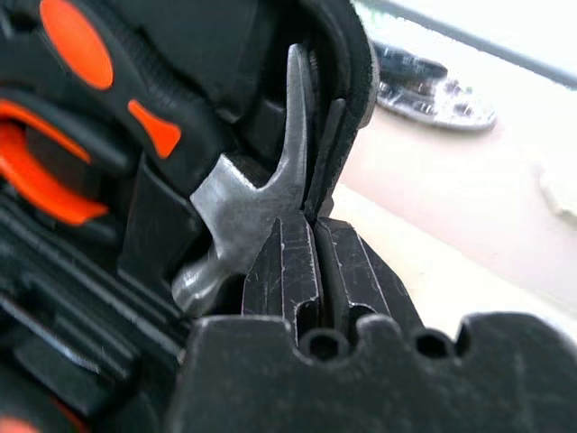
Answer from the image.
| the hammer at [252, 207]-the surface at [325, 347] closer to camera | the surface at [325, 347] |
| Distance (the hammer at [252, 207], the surface at [555, 370]) | 8 cm |
| the surface at [278, 135] distance to camera | 11 cm |
| greater camera distance (the surface at [329, 221], the surface at [456, 20]) | the surface at [456, 20] |
| depth at the surface at [555, 370] | 5 cm |
| the surface at [300, 187] observed depth | 11 cm |
